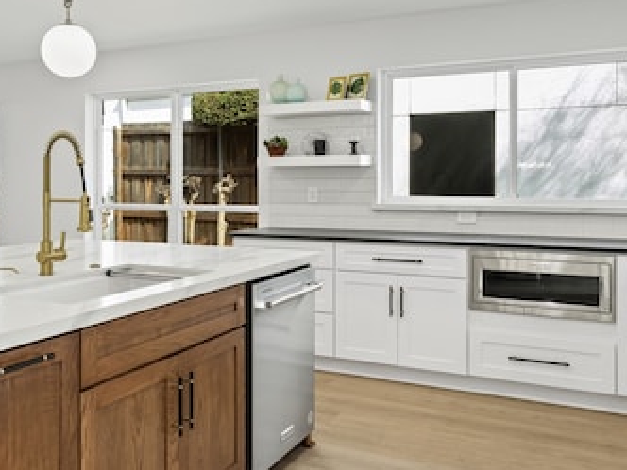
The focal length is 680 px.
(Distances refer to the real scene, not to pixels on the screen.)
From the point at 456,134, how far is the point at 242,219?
1.84 metres

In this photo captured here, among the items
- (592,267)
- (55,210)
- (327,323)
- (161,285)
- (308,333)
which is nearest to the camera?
(161,285)

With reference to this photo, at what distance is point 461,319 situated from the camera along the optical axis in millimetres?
4130

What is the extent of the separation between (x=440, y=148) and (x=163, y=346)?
3060 millimetres

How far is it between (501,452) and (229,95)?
11.2 feet

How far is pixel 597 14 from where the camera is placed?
4171 mm

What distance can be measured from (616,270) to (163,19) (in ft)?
10.8

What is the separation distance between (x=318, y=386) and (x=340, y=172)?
1.54m

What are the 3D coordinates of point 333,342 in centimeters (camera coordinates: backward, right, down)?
(-448, 12, 68)

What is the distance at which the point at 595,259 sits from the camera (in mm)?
3810

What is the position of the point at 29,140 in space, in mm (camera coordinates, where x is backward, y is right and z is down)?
(-6155, -2655, -880)

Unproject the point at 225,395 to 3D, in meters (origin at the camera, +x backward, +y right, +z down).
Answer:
(-2.54, -0.33, 0.58)

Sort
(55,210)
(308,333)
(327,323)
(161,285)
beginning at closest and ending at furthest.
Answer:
(161,285), (308,333), (327,323), (55,210)

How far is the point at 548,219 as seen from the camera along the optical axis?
4.41 metres

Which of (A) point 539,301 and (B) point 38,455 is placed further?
(A) point 539,301

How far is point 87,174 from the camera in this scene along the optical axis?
595 centimetres

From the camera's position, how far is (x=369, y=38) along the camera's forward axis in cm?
479

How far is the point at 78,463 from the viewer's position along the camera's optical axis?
180 centimetres

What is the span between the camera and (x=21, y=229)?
623 cm

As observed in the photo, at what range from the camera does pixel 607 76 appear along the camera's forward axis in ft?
14.1

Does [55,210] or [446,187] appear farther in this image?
[55,210]

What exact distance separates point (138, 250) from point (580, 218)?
8.90ft

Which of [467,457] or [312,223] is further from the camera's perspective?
[312,223]
